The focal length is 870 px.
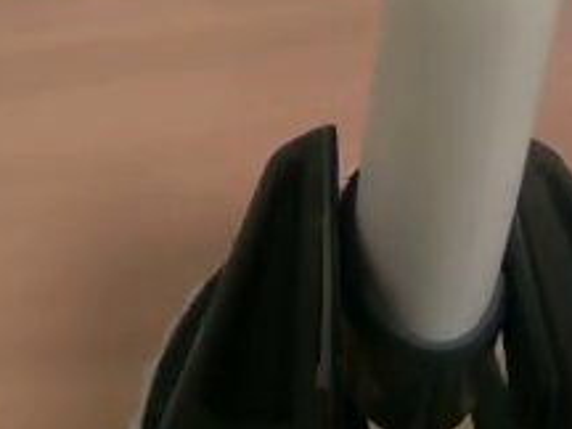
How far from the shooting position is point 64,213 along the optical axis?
0.495 metres

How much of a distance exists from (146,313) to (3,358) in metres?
0.072

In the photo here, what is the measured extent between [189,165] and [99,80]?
0.104 metres

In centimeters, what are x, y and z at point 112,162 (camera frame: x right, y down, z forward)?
(-10.3, -3.1, 52.1)

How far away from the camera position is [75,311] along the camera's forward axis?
1.481 ft

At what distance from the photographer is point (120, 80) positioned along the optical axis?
57.1 cm

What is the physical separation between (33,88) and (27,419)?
0.791 feet

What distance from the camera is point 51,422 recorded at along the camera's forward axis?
0.411m

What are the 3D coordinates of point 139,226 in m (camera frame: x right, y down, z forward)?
(-0.081, 0.007, 0.486)

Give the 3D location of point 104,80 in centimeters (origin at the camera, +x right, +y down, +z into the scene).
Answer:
(-11.8, -8.8, 57.2)

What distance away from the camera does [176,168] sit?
0.515 metres

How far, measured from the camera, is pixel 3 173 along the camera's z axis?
519 millimetres

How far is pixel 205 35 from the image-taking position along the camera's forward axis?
599 millimetres

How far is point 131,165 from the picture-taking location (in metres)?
0.518

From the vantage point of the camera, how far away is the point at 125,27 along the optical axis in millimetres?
607
